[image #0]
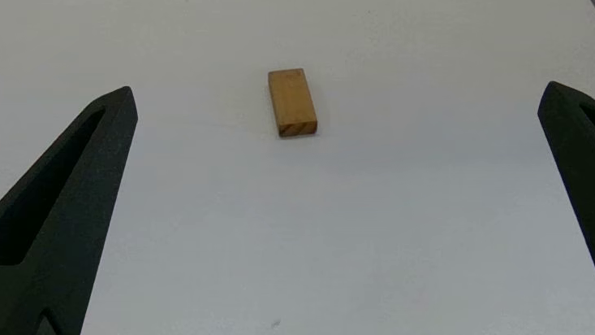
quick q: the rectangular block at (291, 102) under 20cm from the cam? No.
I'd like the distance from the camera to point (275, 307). 31.4cm.
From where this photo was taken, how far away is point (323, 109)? 41.6cm.
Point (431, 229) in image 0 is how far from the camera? 35.0cm.
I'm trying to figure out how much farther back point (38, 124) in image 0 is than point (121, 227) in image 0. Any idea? 5.4cm.
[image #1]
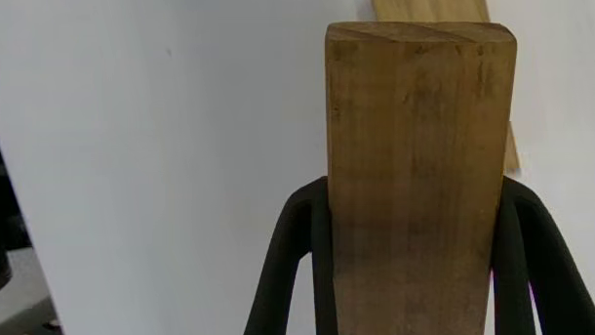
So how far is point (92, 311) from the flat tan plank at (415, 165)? 19.1cm.
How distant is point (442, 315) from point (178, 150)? 14.5cm.
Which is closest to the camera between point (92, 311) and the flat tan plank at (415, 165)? The flat tan plank at (415, 165).
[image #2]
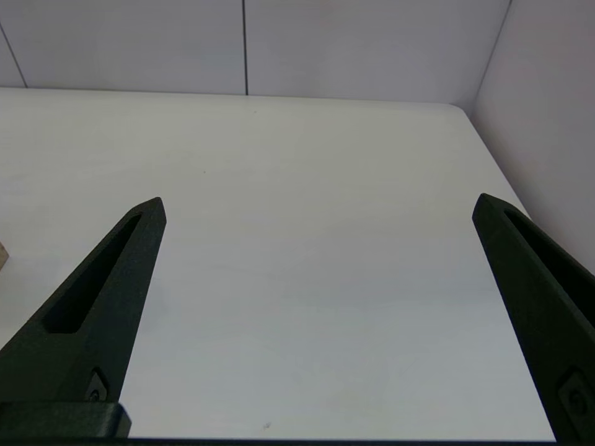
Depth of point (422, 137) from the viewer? 62.6cm.
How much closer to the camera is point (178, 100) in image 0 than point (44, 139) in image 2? 14.7cm.
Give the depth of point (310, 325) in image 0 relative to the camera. 30.7cm.
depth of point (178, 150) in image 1 24.7cm.
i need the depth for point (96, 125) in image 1 24.8cm.
